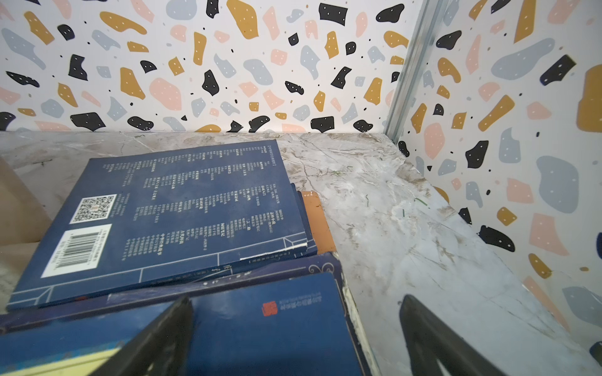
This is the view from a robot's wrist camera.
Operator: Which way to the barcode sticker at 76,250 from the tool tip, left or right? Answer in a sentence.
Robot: In the photo, the barcode sticker at 76,250 is found to the left of the gripper.
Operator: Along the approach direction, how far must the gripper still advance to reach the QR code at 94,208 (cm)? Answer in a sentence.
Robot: Depth-wise, along the approach, the QR code at 94,208 lies in front of the fingers by 8.0 cm.
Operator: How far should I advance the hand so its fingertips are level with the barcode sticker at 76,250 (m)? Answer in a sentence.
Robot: Along the gripper's pointing direction, the barcode sticker at 76,250 lies ahead of the fingertips by 0.048 m.
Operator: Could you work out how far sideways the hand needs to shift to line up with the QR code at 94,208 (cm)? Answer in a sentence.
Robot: The left/right gap between the gripper fingers and the QR code at 94,208 measures 16.5 cm left.
